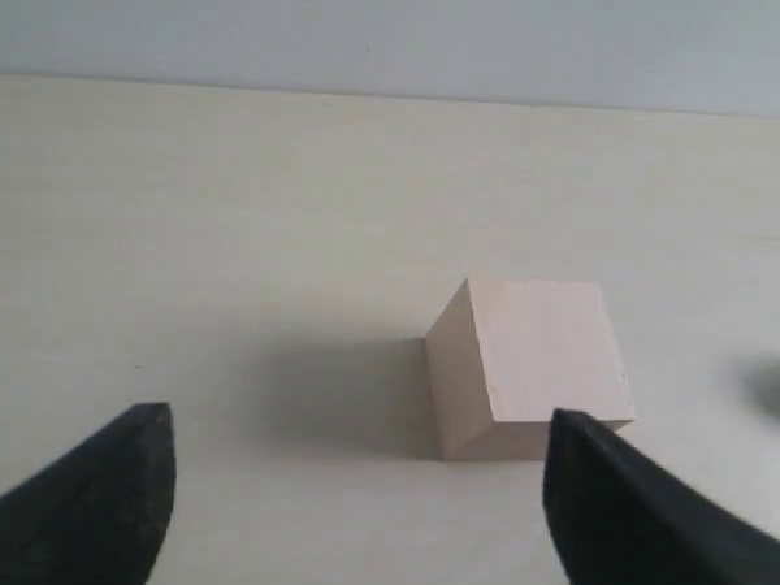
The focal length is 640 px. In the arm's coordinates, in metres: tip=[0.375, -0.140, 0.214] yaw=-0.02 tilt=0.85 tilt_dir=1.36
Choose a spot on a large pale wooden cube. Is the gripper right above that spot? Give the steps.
Large pale wooden cube: at (529, 368)
Where the gripper would land: (263, 555)
Error right in the picture ~ 0.121 m
Error up in the picture ~ 0.083 m
Picture right, in the arm's axes = (cos(yaw), sin(yaw)) = (cos(-0.02), sin(-0.02)) = (1.000, -0.020)
Picture up, in the arm's axes = (-sin(yaw), cos(yaw)) = (0.020, 1.000)
Move = error right * picture right + error up * picture up = 0.121 * (1.000, -0.020) + 0.083 * (0.020, 1.000) = (0.123, 0.081) m
Target = tip + move = (0.375, -0.140) + (0.123, 0.081) = (0.498, -0.059) m
Distance to move = sqrt(0.123**2 + 0.081**2) = 0.147 m
Lined up (within 0.02 m)? 0.147 >= 0.02, so no
